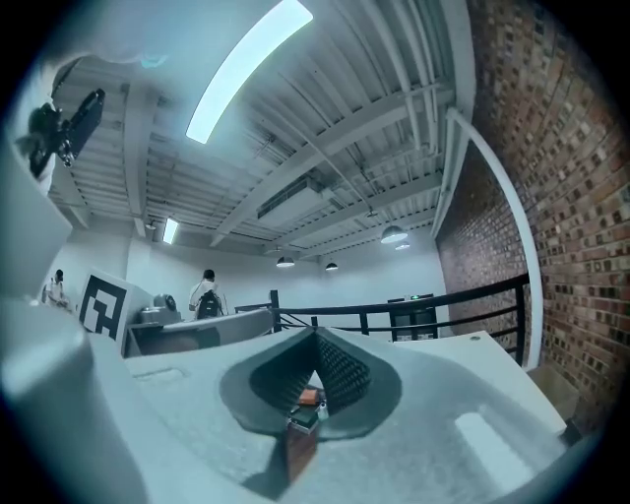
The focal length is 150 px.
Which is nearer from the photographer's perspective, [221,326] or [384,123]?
[221,326]

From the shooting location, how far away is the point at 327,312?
5.371 feet

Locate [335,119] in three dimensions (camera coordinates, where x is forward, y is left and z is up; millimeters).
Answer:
(1407, -225, 1576)

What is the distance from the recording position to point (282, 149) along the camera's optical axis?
1754mm

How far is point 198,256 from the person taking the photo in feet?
11.74

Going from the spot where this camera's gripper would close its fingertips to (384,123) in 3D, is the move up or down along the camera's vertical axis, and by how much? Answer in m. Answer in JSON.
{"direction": "up", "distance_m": 1.398}

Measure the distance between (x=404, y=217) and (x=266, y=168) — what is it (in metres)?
4.26

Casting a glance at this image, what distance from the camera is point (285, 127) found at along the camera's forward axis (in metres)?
1.45

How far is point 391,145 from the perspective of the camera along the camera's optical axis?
175.1cm

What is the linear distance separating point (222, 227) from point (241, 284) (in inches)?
81.33

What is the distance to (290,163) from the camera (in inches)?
72.06

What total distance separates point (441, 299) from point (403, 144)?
6.832ft

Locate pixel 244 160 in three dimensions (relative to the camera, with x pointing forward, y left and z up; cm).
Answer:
(182.7, 102.6, 132.7)

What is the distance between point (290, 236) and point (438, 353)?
433.8 cm

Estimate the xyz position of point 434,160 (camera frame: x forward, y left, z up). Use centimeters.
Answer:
(198.7, -210.6, 164.2)

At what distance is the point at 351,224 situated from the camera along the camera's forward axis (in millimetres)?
4640

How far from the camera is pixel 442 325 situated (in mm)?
925

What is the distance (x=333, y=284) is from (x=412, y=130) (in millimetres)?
6677

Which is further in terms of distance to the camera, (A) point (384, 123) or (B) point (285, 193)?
(B) point (285, 193)

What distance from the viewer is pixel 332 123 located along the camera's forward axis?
1443 millimetres

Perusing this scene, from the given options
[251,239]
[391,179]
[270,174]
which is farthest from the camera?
[251,239]

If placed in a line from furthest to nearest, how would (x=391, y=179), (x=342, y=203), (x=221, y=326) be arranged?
(x=342, y=203), (x=391, y=179), (x=221, y=326)

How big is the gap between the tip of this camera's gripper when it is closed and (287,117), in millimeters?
2024

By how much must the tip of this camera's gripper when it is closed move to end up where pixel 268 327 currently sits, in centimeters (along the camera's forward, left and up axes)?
(4.4, 4.6, -2.9)

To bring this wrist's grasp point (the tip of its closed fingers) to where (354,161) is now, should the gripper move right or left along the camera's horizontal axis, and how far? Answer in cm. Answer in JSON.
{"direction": "right", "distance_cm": 61.6}

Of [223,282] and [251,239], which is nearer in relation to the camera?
[223,282]

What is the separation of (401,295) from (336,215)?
4.38 meters
